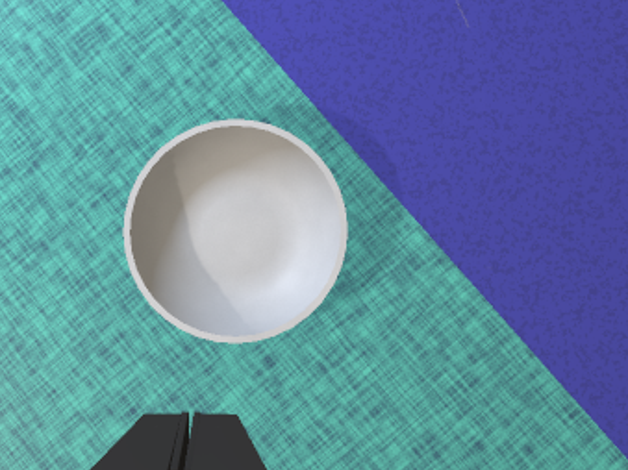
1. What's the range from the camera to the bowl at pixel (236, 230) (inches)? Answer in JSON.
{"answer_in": 13.7}
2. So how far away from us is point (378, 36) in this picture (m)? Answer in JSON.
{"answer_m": 0.362}
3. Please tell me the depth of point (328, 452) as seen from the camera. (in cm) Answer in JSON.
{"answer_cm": 34.6}
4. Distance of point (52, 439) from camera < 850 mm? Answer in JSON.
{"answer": true}
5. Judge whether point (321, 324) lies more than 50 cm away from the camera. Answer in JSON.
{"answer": false}
